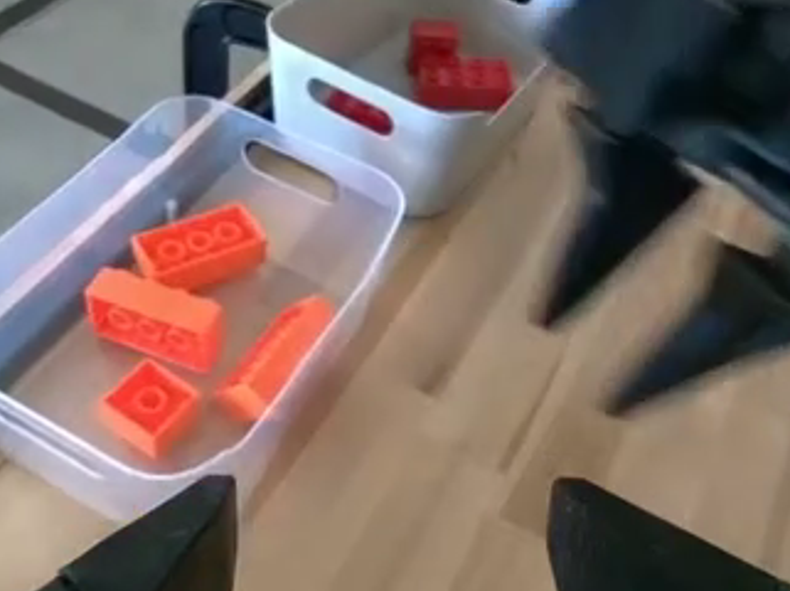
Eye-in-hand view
1. Compared with the red block @ [360, 112], is the orange block @ [151, 318] on the right or the left in the picture?
left
2. At a 0.02 meters opening, is the orange block @ [151, 318] too wide for the gripper fingers? Reply YES or NO.
YES
3. Considering only the image's vertical axis, to reach the red block @ [360, 112], which way does the orange two-by-four studded brick @ [267, 368] need to move?
up
4. Using the wrist camera's axes, express the position of the orange two-by-four studded brick @ [267, 368] relative to the orange block @ [151, 318] as left/right, up/down and forward/back distances.
right 0.057 meters / down 0.024 meters / back 0.007 meters
